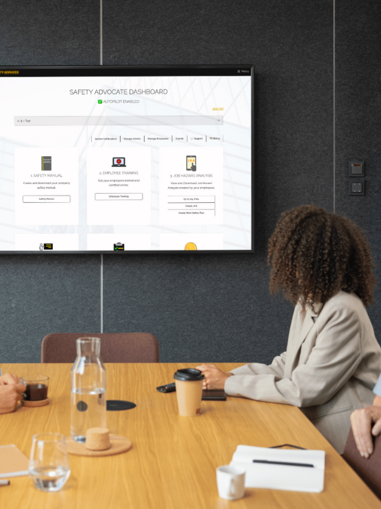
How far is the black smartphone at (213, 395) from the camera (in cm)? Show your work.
Edges: (202, 395), (226, 395)
Physical size parallel to the image plane ≈ 7.3 cm
Size in the image = 226 - 202 = 24 px
Focal length ≈ 640 px
Depth = focal length * physical size / size in the image = 640 * 7.3 / 24 = 194.7 cm
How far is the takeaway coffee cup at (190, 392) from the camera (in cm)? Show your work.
Edges: (185, 368), (193, 416)
Physical size parallel to the image plane ≈ 13.1 cm
Size in the image = sqrt((193 - 185)^2 + (416 - 368)^2) = 49 px
Depth = focal length * physical size / size in the image = 640 * 13.1 / 49 = 171.1 cm
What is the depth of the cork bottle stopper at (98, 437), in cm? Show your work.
Edges: (85, 442), (110, 443)
Physical size parallel to the image plane ≈ 5.8 cm
Size in the image = sqrt((110 - 85)^2 + (443 - 442)^2) = 25 px
Depth = focal length * physical size / size in the image = 640 * 5.8 / 25 = 148.5 cm
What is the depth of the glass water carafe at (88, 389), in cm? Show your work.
Edges: (85, 337), (85, 442)
Physical size parallel to the image plane ≈ 24.8 cm
Size in the image = 442 - 337 = 105 px
Depth = focal length * physical size / size in the image = 640 * 24.8 / 105 = 151.2 cm
